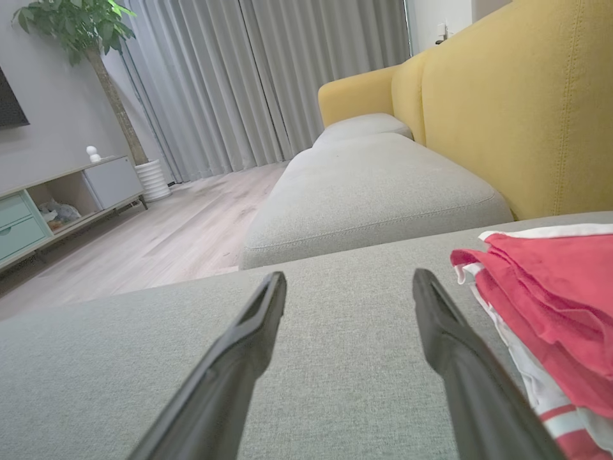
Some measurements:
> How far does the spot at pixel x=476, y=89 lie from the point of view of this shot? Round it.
0.7 metres
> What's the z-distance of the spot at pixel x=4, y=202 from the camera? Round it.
1.9 metres
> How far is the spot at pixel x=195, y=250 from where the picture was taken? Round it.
1.7 metres
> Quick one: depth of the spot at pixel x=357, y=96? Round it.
2.6 metres
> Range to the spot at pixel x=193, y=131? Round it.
3.7 metres
